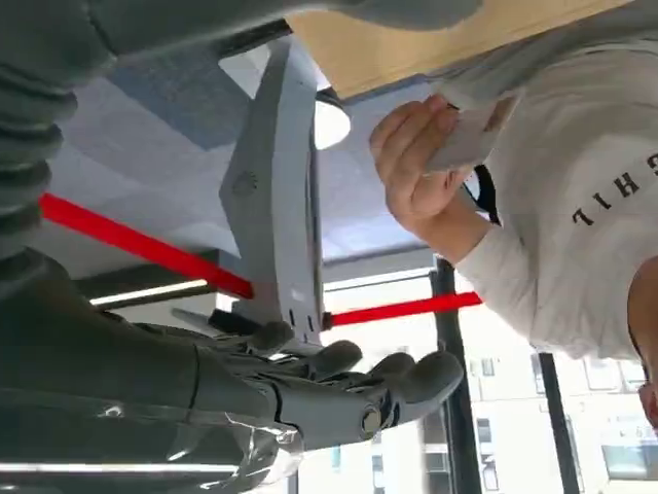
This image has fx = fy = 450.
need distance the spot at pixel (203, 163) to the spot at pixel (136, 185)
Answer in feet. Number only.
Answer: 1.4
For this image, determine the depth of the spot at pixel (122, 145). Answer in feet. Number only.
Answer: 6.5
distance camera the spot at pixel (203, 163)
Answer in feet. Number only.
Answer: 7.0
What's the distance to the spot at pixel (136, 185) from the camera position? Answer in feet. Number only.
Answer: 7.6
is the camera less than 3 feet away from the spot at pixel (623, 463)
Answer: no
